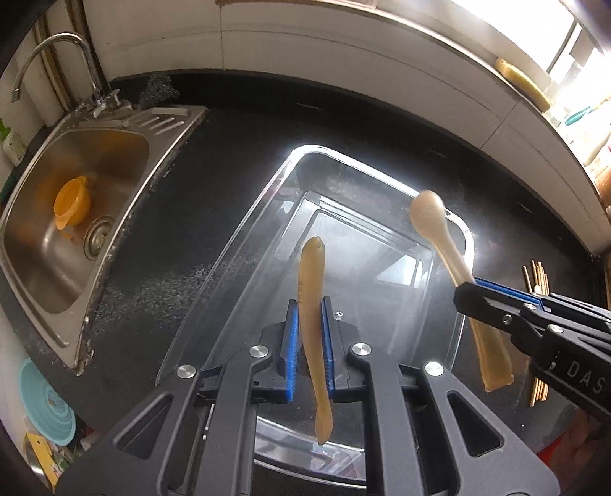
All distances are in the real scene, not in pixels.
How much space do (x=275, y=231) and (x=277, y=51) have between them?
0.876 ft

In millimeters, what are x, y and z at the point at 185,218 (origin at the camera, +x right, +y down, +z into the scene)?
(-126, -30, 220)

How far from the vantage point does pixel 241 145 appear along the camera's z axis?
266 millimetres

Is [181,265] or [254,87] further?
[254,87]

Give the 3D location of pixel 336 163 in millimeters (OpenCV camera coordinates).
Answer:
(30, -83, 219)

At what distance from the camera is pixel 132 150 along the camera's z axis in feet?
0.943

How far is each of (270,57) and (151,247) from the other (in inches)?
11.89

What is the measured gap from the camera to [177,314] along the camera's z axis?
183 mm

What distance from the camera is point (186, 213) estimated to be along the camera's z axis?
22.2 cm

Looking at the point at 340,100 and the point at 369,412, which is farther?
the point at 340,100

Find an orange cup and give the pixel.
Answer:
(73, 202)

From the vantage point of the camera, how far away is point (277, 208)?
20.4 cm

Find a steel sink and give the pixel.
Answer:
[50, 267]

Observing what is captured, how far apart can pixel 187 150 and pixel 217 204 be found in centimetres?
10.2

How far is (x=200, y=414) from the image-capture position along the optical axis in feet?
0.187

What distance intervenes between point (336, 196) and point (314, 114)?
6.17 inches

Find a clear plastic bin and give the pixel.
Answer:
(298,168)

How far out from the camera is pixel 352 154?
11.09 inches

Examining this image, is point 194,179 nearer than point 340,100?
Yes

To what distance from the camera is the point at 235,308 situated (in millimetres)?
189
